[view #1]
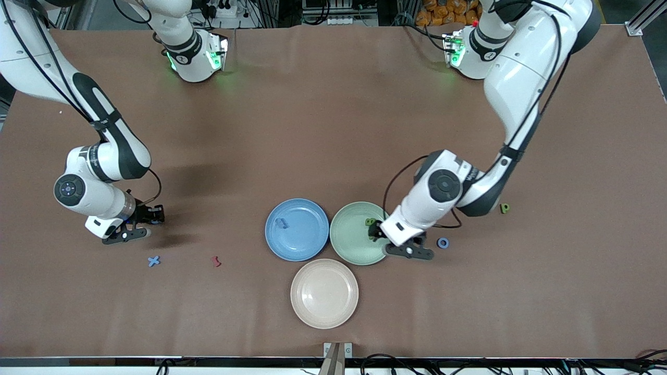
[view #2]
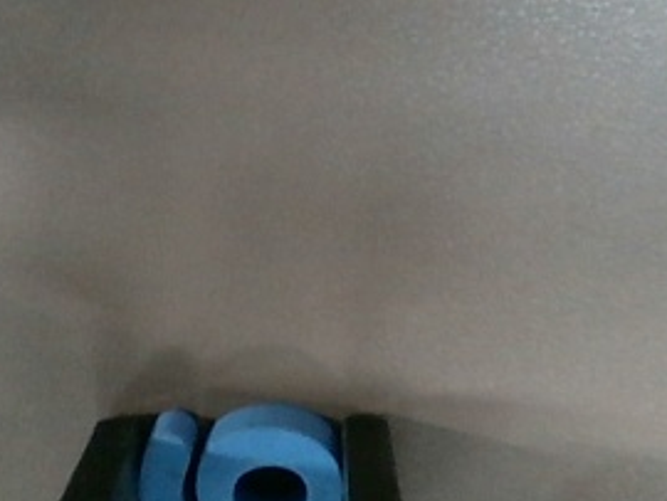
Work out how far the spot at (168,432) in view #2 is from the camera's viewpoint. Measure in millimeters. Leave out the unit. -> 152
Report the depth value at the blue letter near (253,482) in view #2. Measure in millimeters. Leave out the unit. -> 158
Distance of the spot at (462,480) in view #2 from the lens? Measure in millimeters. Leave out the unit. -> 162
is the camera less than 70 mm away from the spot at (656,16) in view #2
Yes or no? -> no
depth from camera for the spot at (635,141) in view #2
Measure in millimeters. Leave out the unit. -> 145
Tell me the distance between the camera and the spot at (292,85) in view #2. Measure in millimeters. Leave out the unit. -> 142
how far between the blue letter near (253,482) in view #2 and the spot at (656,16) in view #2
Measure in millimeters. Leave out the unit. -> 95
